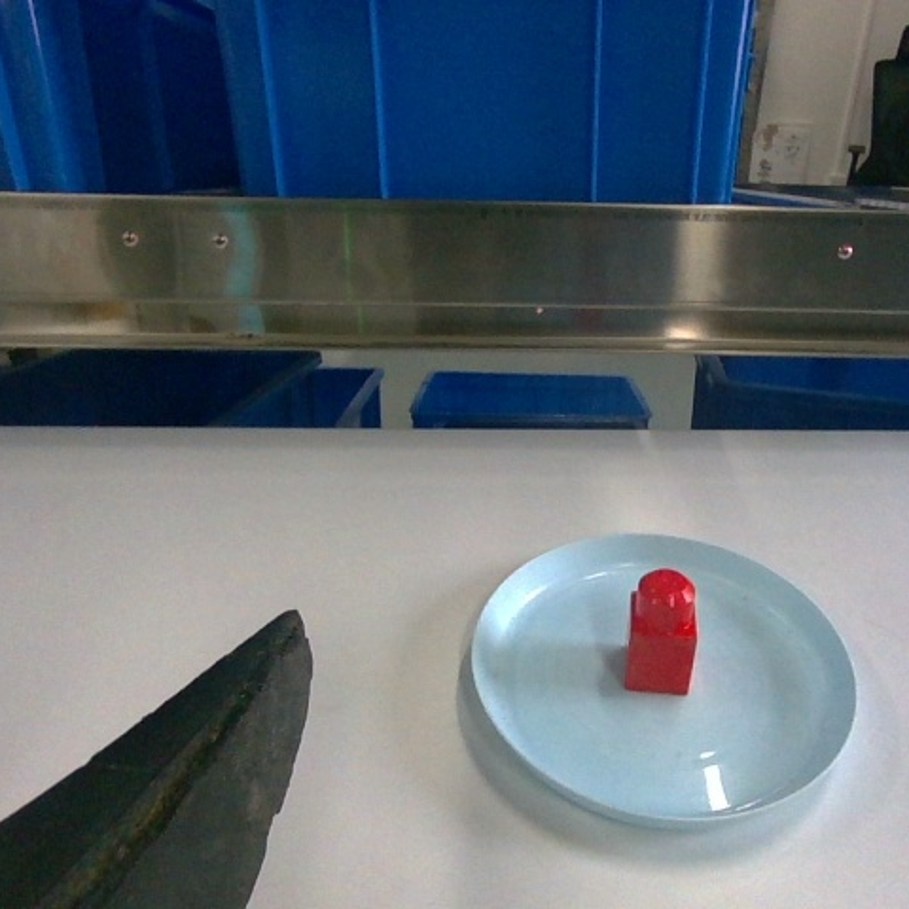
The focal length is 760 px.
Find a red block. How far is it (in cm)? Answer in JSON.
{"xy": [663, 637], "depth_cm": 34.6}
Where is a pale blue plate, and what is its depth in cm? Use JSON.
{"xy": [769, 750], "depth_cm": 33.5}
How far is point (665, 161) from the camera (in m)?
0.479
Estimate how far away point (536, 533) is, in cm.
47.9
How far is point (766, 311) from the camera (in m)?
0.523
